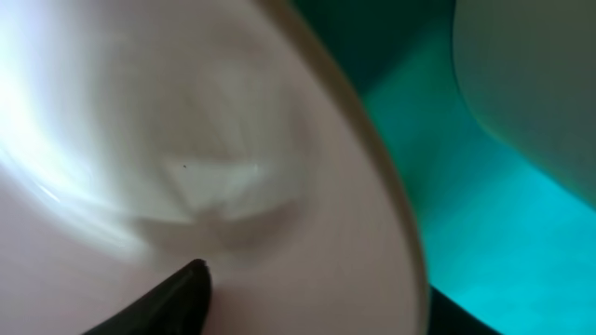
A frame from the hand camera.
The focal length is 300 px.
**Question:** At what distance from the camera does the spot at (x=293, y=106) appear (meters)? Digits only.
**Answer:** 0.076

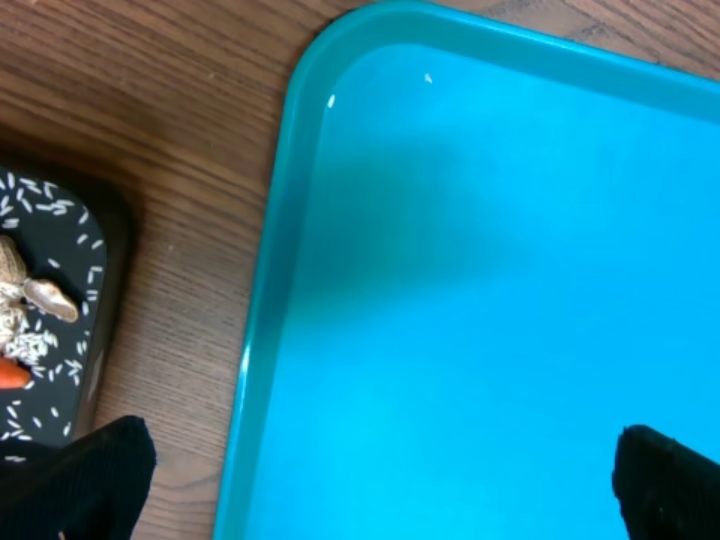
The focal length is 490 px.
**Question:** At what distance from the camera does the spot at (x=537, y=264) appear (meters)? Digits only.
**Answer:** 0.234

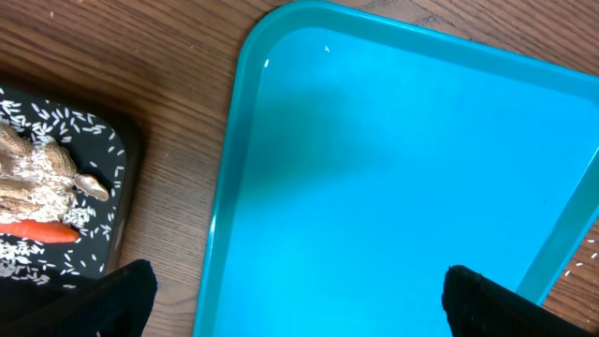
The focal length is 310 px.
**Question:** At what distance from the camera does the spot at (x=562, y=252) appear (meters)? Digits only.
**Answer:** 0.261

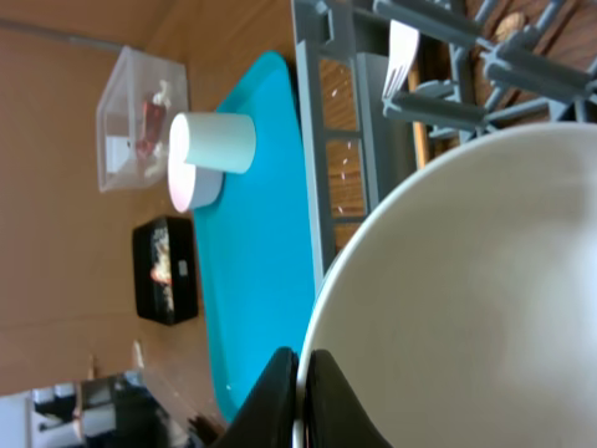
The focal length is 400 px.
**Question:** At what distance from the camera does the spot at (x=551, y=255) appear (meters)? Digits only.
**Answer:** 0.127

